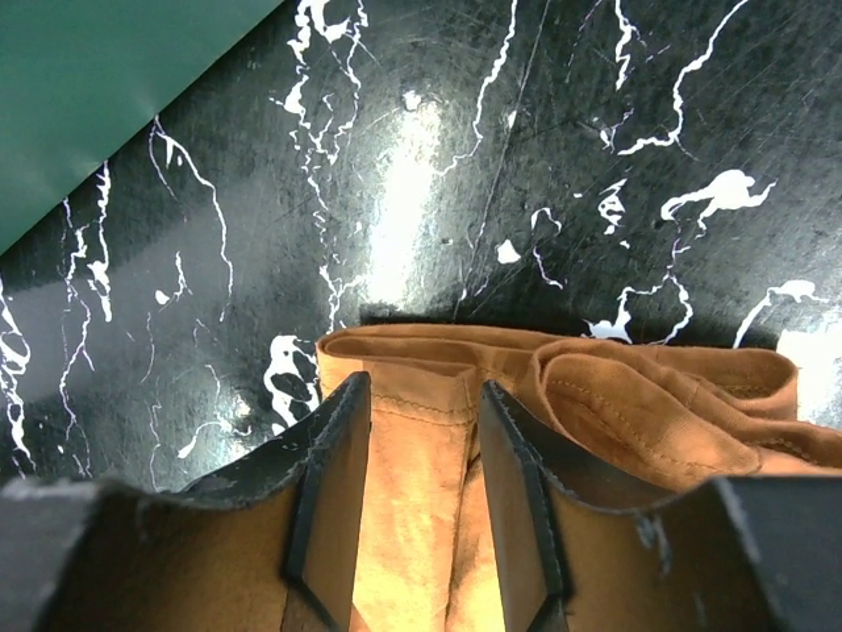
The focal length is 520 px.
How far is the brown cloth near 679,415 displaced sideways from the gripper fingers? Right by 6.3cm.
